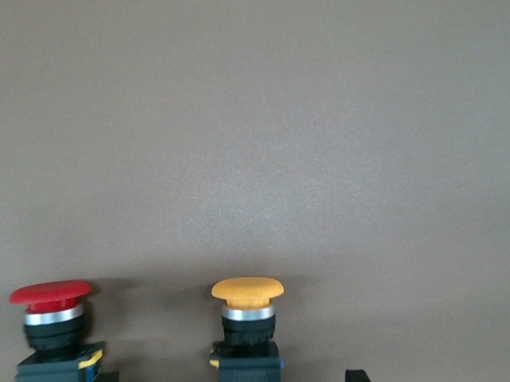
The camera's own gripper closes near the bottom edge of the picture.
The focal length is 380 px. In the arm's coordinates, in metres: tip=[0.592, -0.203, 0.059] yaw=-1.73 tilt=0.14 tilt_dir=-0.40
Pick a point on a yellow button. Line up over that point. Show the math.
Yellow button: at (248, 345)
Spot straight below the gripper: (234, 352)
Gap right in the picture ≈ 0.008 m
Gap up in the picture ≈ 0.002 m
Picture right, in the arm's axes = (cos(yaw), sin(yaw)) = (cos(-1.73), sin(-1.73)) = (-0.159, -0.987)
Picture up, in the arm's axes = (-sin(yaw), cos(yaw)) = (0.987, -0.159)
Move = gap right · picture right + gap up · picture up = 0.008 · (-0.159, -0.987) + 0.002 · (0.987, -0.159) = (0.001, -0.008) m
New position = tip + move = (0.592, -0.203) + (0.001, -0.008) = (0.593, -0.211) m
Length of the move = √(0.001² + (-0.008)²) = 0.008 m
Lined up before the move (within 0.02 m)? 0.008 < 0.02, so yes
